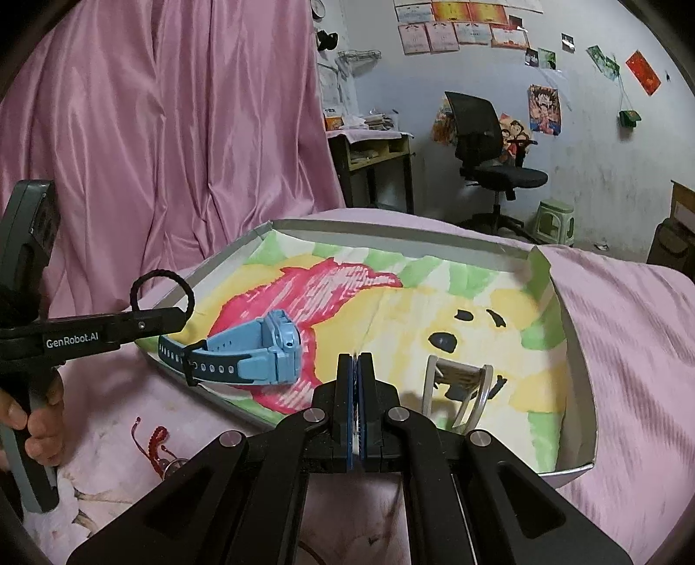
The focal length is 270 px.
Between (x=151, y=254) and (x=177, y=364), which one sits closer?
(x=177, y=364)

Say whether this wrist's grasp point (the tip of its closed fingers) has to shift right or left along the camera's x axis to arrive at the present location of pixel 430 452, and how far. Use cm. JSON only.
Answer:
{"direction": "right", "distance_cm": 2.0}

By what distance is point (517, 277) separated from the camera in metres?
0.258

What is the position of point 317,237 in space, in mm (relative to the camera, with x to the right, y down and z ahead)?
(-42, -73, 344)

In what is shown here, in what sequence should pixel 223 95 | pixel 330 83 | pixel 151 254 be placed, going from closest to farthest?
pixel 151 254, pixel 223 95, pixel 330 83

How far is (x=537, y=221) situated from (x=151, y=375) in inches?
78.76

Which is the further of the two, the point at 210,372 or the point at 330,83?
the point at 330,83

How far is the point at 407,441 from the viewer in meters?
0.066

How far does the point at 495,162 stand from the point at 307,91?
139.0cm

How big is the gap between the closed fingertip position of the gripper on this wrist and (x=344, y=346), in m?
0.070

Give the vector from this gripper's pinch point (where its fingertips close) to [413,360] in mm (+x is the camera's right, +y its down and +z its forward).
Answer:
(44, 12, 54)

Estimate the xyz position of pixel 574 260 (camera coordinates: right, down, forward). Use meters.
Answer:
(0.353, -0.052, 0.306)

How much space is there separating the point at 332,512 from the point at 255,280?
24.1 centimetres

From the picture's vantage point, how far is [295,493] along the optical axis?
49 mm

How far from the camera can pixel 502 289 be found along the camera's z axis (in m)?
0.246

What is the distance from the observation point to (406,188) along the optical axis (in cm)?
188.0

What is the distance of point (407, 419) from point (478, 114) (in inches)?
72.08

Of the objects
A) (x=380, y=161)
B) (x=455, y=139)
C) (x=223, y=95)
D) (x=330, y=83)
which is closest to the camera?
(x=223, y=95)

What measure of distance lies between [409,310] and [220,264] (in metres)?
0.216

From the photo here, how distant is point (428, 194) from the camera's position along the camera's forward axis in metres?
1.865

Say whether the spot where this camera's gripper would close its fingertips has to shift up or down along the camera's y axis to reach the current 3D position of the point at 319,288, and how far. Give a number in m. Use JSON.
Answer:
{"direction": "up", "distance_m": 0.041}

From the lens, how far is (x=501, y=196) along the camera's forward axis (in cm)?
159.0

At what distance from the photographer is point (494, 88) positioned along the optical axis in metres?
1.220

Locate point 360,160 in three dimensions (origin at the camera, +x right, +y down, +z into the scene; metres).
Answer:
(0.047, -0.559, 1.025)

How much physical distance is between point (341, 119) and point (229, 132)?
0.807 m

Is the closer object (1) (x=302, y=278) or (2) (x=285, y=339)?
(2) (x=285, y=339)

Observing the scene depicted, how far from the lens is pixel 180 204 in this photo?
0.661 metres
